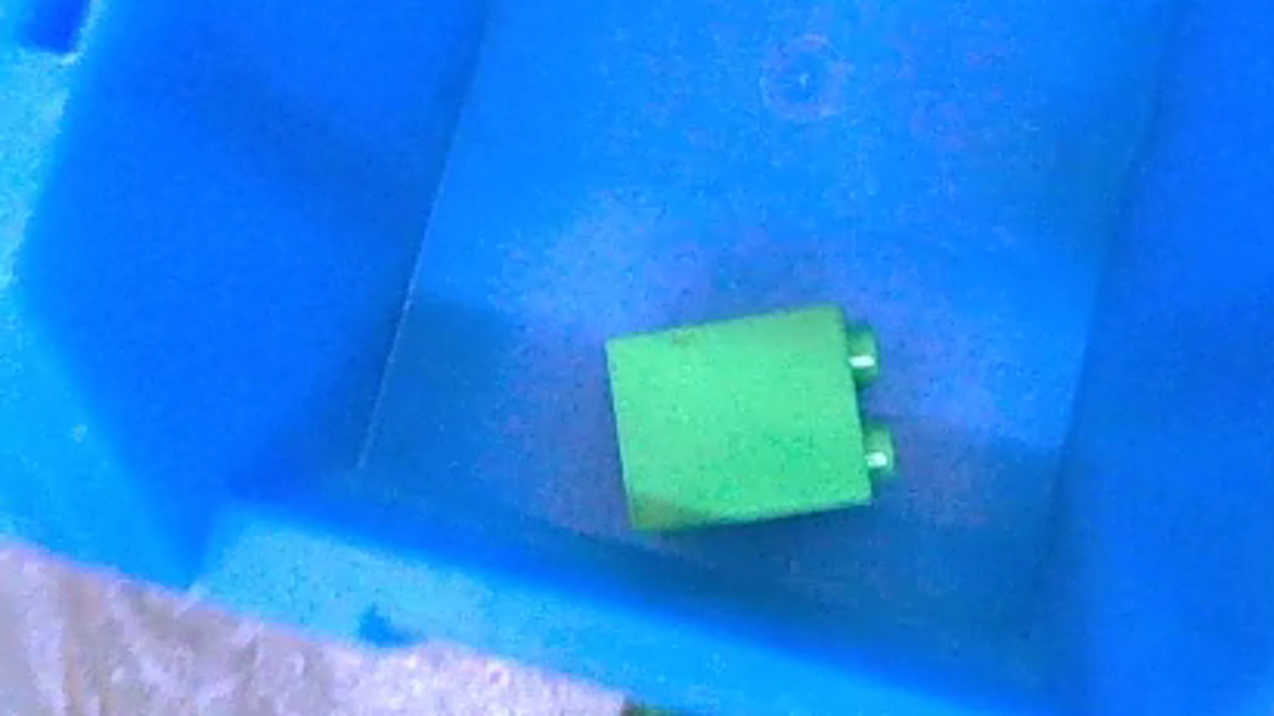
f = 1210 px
width (the green brick @ x=742, y=426)	3.8 cm.
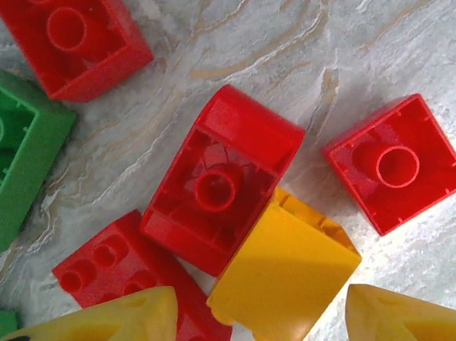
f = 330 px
width (the yellow lego @ x=296, y=259)	3.1 cm.
